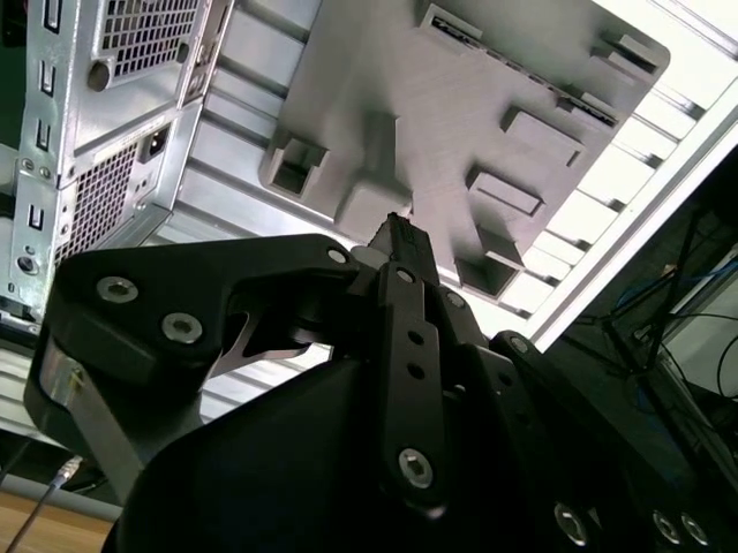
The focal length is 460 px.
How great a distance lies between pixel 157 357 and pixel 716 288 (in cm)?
148.5

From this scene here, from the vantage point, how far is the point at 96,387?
71 mm

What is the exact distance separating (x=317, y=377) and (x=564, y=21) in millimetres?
298

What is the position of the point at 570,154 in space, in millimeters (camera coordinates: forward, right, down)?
(317, 142, -83)

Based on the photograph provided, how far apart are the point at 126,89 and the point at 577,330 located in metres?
1.39

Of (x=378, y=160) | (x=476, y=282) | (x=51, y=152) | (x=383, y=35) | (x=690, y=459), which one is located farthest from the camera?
(x=690, y=459)

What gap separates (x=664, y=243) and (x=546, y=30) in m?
1.21

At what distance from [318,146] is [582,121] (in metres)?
0.18

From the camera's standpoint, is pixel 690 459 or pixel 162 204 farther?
pixel 690 459

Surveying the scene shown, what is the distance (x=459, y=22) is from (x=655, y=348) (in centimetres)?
111.7

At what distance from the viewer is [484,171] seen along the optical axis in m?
0.33

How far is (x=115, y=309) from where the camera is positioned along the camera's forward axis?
2.82 inches

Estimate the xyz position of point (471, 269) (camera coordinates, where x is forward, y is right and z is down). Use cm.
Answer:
(37.0, 8.4, -0.4)

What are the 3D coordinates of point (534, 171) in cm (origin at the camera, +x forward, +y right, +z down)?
(33.2, 12.2, -7.5)

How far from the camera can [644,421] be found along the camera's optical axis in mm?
1615

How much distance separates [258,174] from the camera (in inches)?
13.78

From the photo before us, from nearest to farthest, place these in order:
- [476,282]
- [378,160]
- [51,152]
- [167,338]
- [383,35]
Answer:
1. [167,338]
2. [51,152]
3. [378,160]
4. [383,35]
5. [476,282]

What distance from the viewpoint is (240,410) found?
0.07 metres

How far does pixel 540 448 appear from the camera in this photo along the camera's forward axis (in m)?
0.08

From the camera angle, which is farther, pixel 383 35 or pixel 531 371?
pixel 383 35

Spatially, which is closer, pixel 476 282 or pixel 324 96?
pixel 324 96

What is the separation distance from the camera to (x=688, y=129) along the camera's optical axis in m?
0.32

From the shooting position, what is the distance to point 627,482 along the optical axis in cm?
8.4
